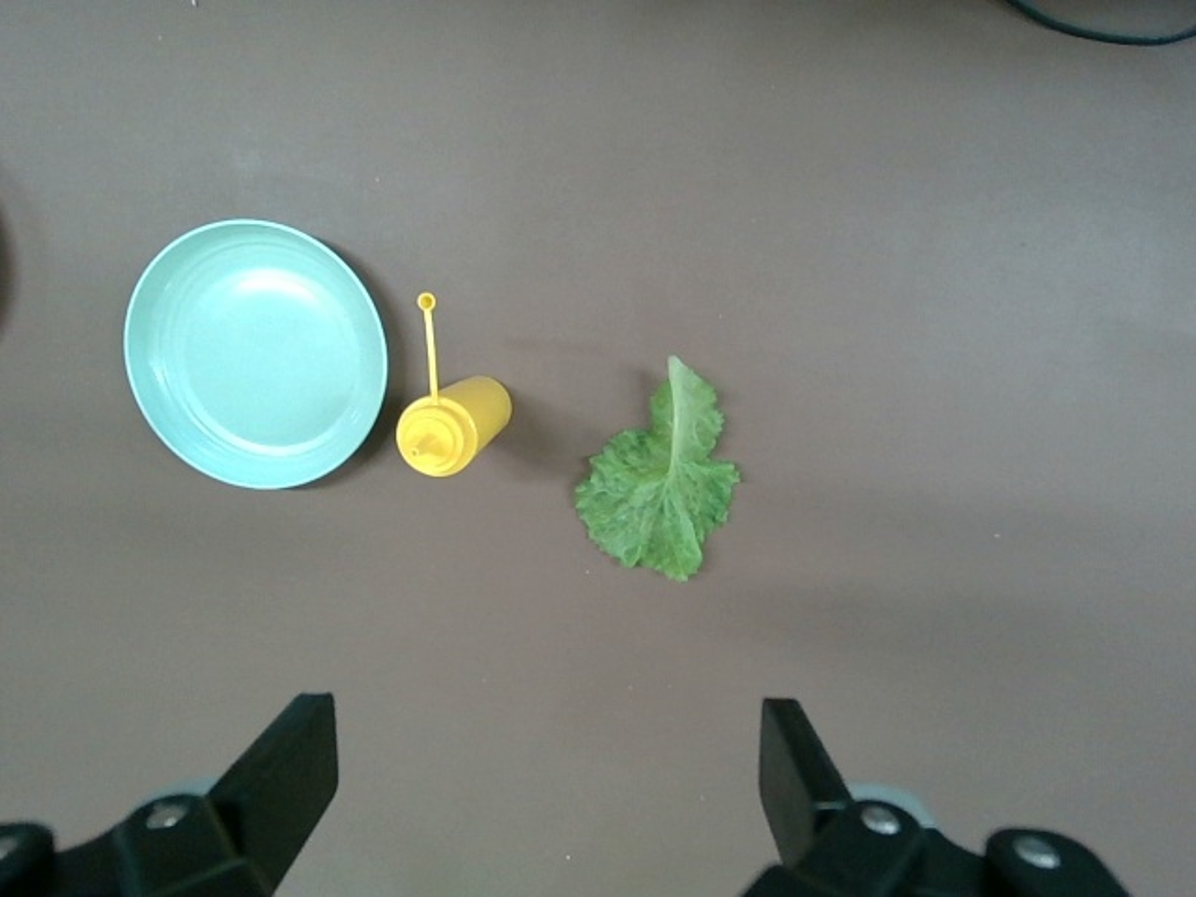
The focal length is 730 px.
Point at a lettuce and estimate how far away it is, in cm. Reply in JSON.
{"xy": [658, 490], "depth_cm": 54.7}
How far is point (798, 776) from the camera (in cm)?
11.8
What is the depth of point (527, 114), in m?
0.519
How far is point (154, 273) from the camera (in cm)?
52.4
